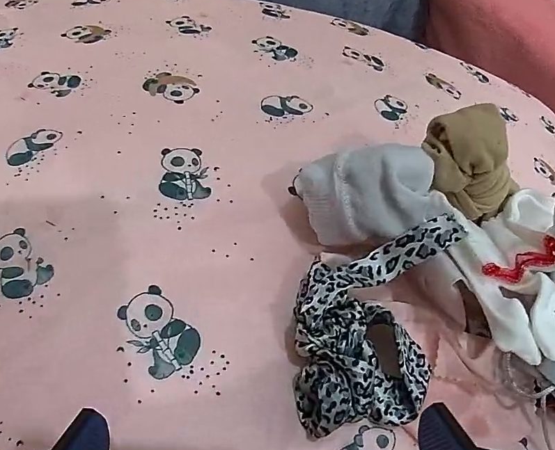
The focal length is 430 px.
Question: Checking: how far is the spot at [400, 424] from my camera right now? Give it in centimeters.
Answer: 14.9 cm

Question: Pick the farther one: the spot at [370, 378] or the spot at [434, 305].
Answer: the spot at [434, 305]

Question: Where along the depth axis is the spot at [375, 280], counting from the camera? Give it in centimeters.
Answer: 16.3 cm

Question: How far away from the viewer does the spot at [450, 184] sit? Give it in centimeters.
Answer: 18.2 cm

Question: Using depth, how far is the spot at [524, 377] from the spot at [450, 184]? Give it in centimeters.
Answer: 9.4 cm

Question: how far is it the spot at [434, 305] to the spot at [8, 240]
Give it in centimeters.
Answer: 19.0 cm

Question: Tell me the distance from the viewpoint to the spot at [524, 377]. Give it in centimeters.
Answer: 16.2 cm

Question: What's the camera depth reading for the spot at [8, 240]? Give it in centimeters.
Answer: 16.2 cm

